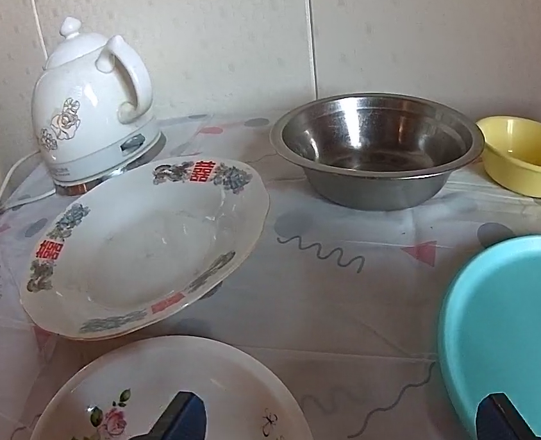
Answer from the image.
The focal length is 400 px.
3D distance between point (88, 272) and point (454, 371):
10.8 inches
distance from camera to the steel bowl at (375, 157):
14.9 inches
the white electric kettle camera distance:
15.2 inches
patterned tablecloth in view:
YES
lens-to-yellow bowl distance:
13.2 inches
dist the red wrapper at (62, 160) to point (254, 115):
Not in this picture
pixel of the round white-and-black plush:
Round white-and-black plush not visible
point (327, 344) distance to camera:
8.3 inches
